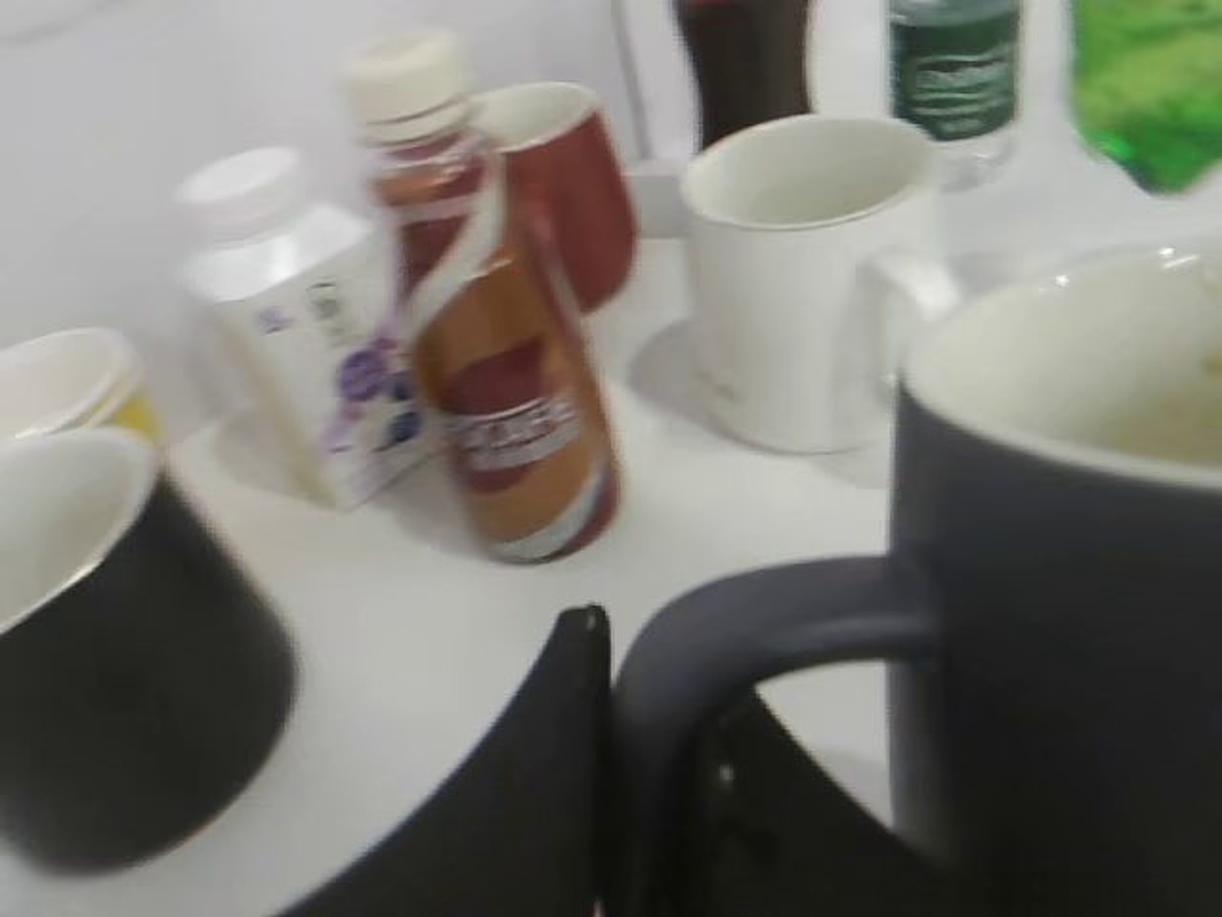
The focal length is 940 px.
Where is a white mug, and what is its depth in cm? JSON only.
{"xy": [816, 268], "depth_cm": 28.3}
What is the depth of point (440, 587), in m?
0.315
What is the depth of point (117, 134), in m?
0.371
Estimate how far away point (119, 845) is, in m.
0.249
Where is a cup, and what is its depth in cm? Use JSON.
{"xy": [548, 132], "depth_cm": 39.9}
